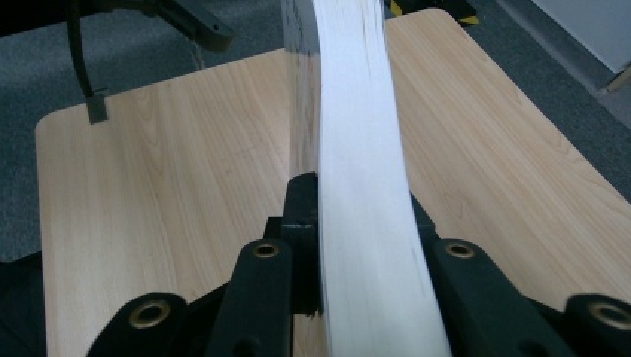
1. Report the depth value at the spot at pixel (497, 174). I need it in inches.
Looks like 14.7 in.
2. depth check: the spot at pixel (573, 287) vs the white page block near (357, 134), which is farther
Looks like the spot at pixel (573, 287).
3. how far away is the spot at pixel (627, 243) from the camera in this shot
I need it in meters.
0.340 m, roughly.
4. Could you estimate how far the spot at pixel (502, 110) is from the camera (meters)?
I'd say 0.419 m.
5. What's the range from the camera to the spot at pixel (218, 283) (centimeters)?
The depth is 30.9 cm.
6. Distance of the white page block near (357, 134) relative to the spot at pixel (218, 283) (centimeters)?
Roughly 27.2 cm in a straight line.
